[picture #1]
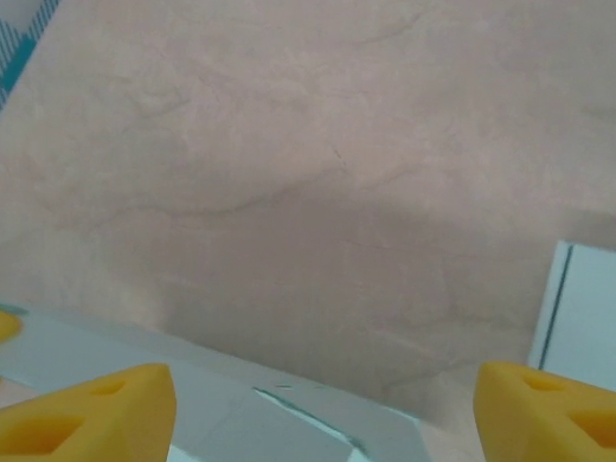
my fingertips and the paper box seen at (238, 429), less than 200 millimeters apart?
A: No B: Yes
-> B
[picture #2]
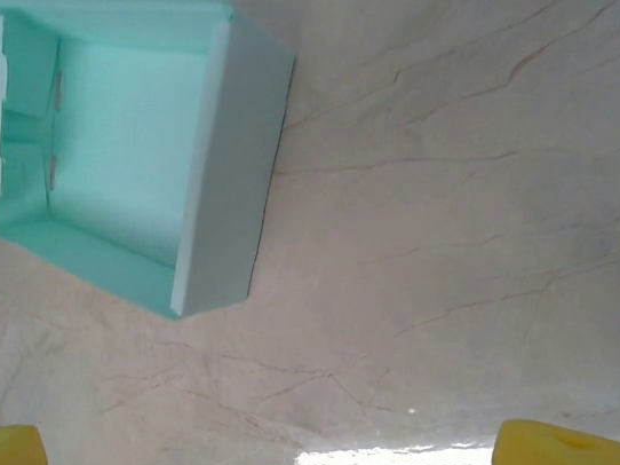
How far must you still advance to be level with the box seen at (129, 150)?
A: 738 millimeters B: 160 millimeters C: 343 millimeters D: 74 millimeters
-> B
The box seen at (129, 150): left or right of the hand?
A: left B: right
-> A
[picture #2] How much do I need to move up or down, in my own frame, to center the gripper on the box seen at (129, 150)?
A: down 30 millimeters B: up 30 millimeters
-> B
